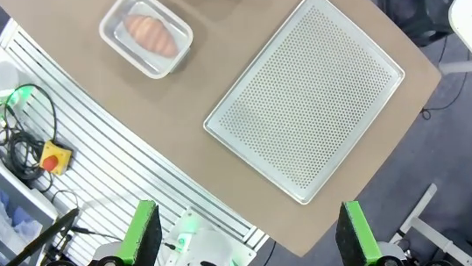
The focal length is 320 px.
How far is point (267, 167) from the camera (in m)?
0.718
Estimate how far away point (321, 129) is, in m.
0.717
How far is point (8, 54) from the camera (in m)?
0.787
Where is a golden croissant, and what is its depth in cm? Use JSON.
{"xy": [148, 32], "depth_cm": 64.6}
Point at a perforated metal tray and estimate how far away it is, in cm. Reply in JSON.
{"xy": [304, 102], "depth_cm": 71.1}
